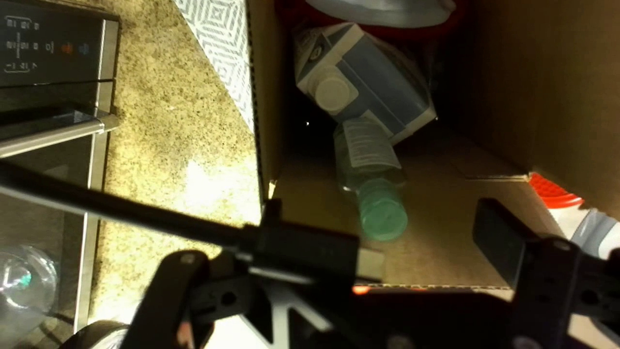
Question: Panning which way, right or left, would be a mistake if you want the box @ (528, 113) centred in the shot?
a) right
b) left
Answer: b

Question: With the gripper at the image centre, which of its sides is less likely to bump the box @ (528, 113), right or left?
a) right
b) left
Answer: b

